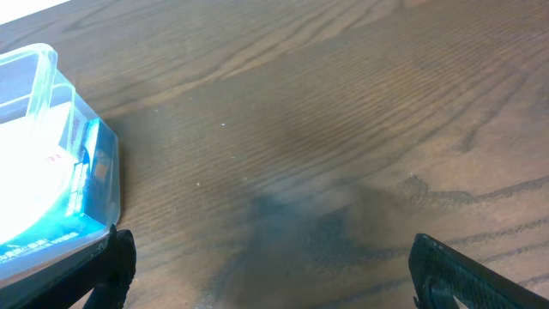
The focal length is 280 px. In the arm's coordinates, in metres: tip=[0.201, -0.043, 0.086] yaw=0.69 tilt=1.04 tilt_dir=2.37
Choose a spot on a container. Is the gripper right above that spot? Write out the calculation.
Container: at (95, 172)
Where the gripper would land: (301, 296)
Offset right in the picture ≈ -0.156 m
Offset up in the picture ≈ 0.086 m
Picture right, in the arm's axes = (cos(yaw), sin(yaw)) = (cos(0.69), sin(0.69)) = (0.771, 0.637)
Picture up, in the arm's axes = (-sin(yaw), cos(yaw)) = (-0.637, 0.771)
Move = offset right * picture right + offset up * picture up = -0.156 * (0.771, 0.637) + 0.086 * (-0.637, 0.771) = (-0.175, -0.033) m
Target = tip + move = (0.201, -0.043) + (-0.175, -0.033) = (0.026, -0.076) m
Length of the move = sqrt((-0.175)^2 + (-0.033)^2) = 0.178 m
Lined up (within 0.02 m)? 0.178 >= 0.02, so no
